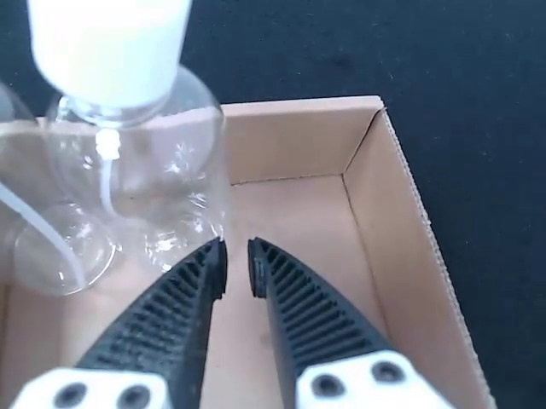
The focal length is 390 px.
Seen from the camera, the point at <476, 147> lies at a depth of 21.3 cm.
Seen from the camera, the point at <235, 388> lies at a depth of 15.6 cm.
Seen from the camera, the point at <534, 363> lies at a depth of 16.5 cm.
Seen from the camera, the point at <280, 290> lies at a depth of 10.3 cm.
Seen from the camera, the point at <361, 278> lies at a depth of 18.1 cm.
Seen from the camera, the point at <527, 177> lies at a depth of 20.8 cm.
